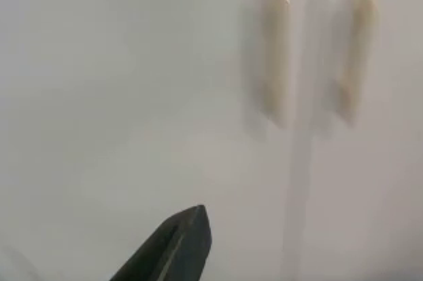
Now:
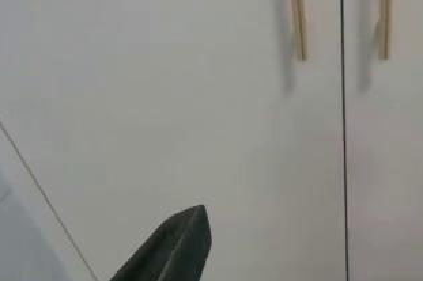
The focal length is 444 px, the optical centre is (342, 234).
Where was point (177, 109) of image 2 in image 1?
[138, 149]
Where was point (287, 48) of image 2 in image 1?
[253, 105]
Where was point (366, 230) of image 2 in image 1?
[306, 230]
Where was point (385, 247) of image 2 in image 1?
[321, 240]
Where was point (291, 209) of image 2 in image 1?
[241, 219]
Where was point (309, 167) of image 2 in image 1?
[261, 189]
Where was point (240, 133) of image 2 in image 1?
[199, 167]
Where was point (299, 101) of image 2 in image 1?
[259, 143]
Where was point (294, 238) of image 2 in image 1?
[241, 239]
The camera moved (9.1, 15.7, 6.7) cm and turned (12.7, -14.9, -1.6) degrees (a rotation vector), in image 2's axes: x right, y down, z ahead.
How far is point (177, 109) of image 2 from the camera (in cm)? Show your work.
In image 1: (138, 149)
Lens distortion: small
Corrected for the turn = (138, 149) rotated by (-12.7, 14.9, 1.6) degrees = (269, 248)
Shift in y = 248 - 109 = 139 px
Pixels from centre = 248 - 234 = 14 px
Depth = (focal length * move down - pixels from centre * move ahead) / shift = (444 * 15.7 - 14 * 6.7) / 139 = (6970.8 - 93.8) / 139 = 6877 / 139 = 49.5 cm
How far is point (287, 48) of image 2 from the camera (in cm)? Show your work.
In image 1: (253, 105)
Lens distortion: small
Corrected for the turn = (253, 105) rotated by (-12.7, 14.9, 1.6) degrees = (373, 208)
Shift in y = 208 - 48 = 160 px
Pixels from centre = 208 - 234 = -26 px
Depth = (focal length * move down - pixels from centre * move ahead) / shift = (444 * 15.7 - (-26) * 6.7) / 160 = (6970.8 - (-174.2)) / 160 = 7145 / 160 = 44.7 cm
